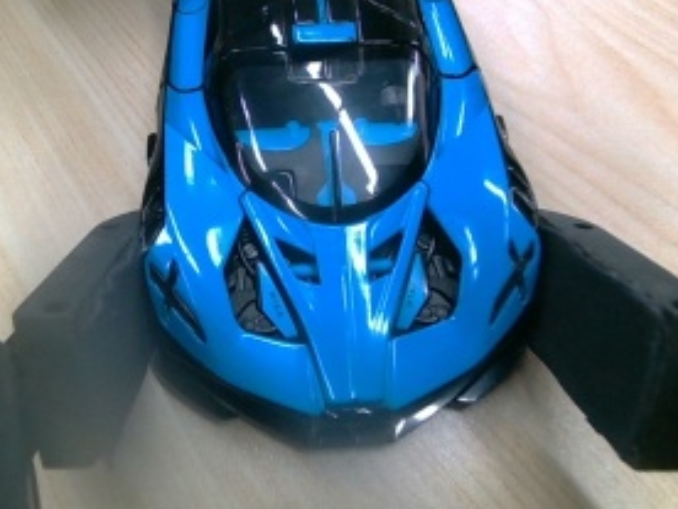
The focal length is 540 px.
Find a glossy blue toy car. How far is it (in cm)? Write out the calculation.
Location: (340, 237)
Endpoints: (148, 181), (526, 181)
Size in pixels = 526 - 148 = 378 px
Physical size ~ 5.9 cm
Distance from the camera = focal length * physical size / size in pixels = 540 * 5.9 / 378 = 8.4 cm
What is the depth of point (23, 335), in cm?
6.0
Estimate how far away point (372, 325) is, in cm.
7.3
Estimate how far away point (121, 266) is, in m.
0.07
